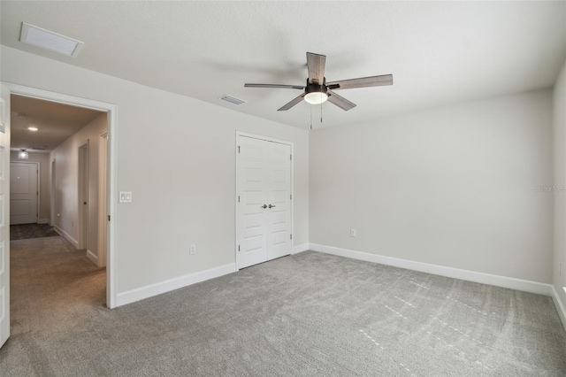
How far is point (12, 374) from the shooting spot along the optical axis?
70.1 inches

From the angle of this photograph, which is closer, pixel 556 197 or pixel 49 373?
pixel 49 373

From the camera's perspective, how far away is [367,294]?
314cm

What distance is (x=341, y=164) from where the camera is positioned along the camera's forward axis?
16.3ft

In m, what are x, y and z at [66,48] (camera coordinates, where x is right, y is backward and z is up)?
(-1.85, -2.23, 1.20)

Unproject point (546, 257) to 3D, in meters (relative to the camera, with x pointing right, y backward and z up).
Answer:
(3.15, -3.10, -0.82)

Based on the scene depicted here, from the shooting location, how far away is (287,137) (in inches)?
196

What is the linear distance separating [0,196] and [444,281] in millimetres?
4833

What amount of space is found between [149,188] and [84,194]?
10.9 ft

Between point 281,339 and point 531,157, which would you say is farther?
point 531,157

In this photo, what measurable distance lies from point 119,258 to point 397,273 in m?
3.68

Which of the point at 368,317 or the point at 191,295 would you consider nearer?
the point at 368,317

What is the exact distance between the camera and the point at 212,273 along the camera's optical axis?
3713 millimetres

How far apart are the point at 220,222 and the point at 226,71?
6.92ft

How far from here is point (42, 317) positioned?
2.56 m

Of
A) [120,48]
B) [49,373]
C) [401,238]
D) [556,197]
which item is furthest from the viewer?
[401,238]

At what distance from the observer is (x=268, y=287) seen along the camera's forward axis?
338 centimetres

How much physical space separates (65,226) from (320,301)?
279 inches

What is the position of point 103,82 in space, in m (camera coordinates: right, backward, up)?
(-1.89, -2.74, 1.12)

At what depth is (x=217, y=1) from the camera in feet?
5.59

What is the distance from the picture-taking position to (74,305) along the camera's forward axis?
9.28 ft

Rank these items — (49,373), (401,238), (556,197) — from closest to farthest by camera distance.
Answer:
(49,373) < (556,197) < (401,238)

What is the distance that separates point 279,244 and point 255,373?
3060 millimetres
